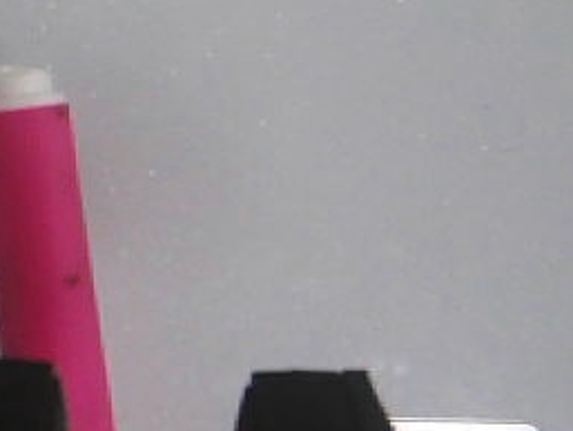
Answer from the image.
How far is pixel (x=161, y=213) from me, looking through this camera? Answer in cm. Around 17.6 cm.
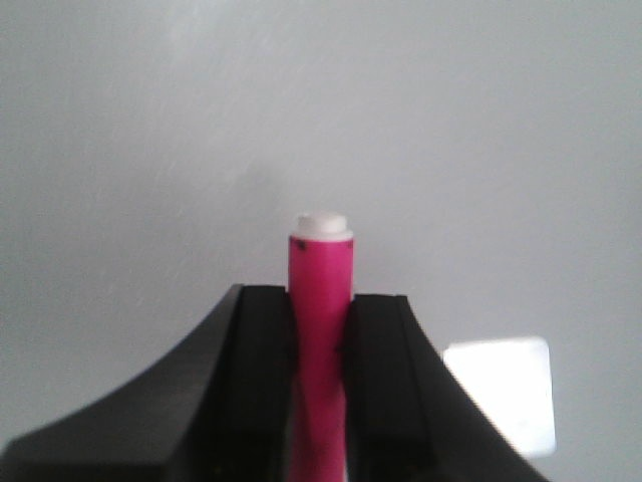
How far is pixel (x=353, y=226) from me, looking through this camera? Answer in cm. Around 15.5 cm.
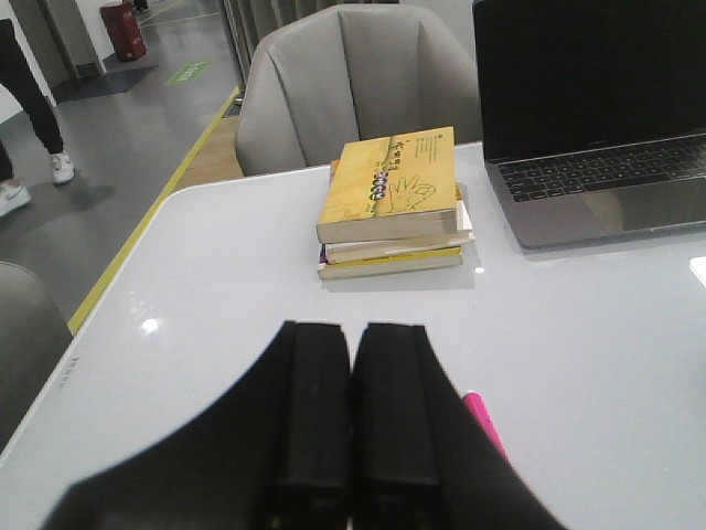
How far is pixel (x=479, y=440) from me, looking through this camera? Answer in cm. Around 7.8 cm.
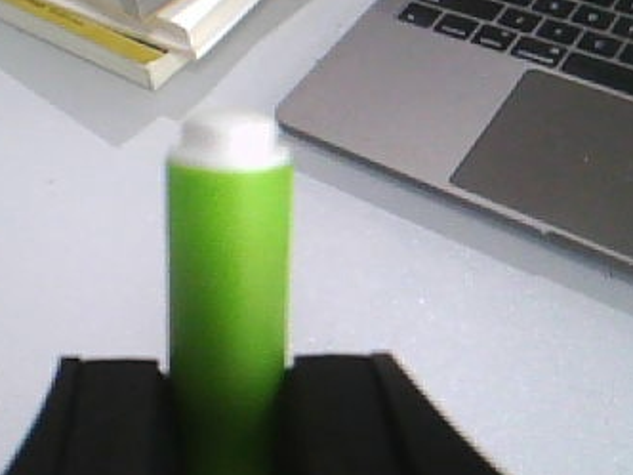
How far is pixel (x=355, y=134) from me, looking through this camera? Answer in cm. Around 41.0 cm.
